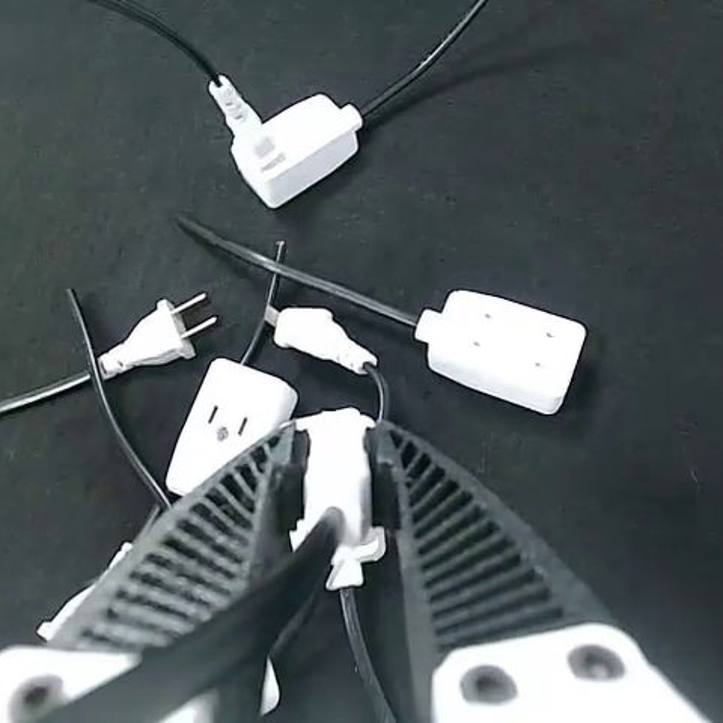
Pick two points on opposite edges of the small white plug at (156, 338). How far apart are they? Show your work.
Real size ≈ 2.1 cm
Opposite edges: (150, 312), (163, 363)
Size in pixels = √((163 − 150)² + (363 − 312)²) = 53 px
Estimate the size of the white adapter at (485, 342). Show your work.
Real size ≈ 5.6 cm
Opposite edges: (418, 320), (573, 372)
Size in pixels = √((573 − 418)² + (372 − 320)²) = 163 px
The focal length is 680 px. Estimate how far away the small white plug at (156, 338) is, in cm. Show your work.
Depth = focal length × real size / size in pixels = 680 × 2.1 / 53 = 26.9 cm
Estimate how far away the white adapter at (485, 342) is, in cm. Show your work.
Depth = focal length × real size / size in pixels = 680 × 5.6 / 163 = 23.4 cm
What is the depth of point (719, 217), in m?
0.26
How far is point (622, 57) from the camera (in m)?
0.30
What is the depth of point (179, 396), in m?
0.26
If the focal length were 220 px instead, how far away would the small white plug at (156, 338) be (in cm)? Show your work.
Depth = focal length × real size / size in pixels = 220 × 2.1 / 53 = 8.7 cm
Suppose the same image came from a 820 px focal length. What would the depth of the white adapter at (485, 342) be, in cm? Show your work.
Depth = focal length × real size / size in pixels = 820 × 5.6 / 163 = 28.2 cm
